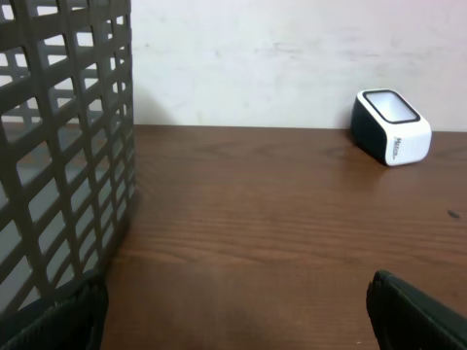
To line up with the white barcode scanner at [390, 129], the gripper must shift right.
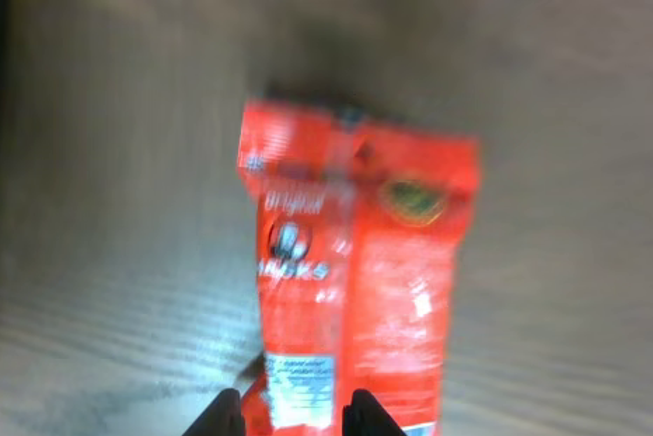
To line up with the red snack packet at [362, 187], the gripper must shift right.
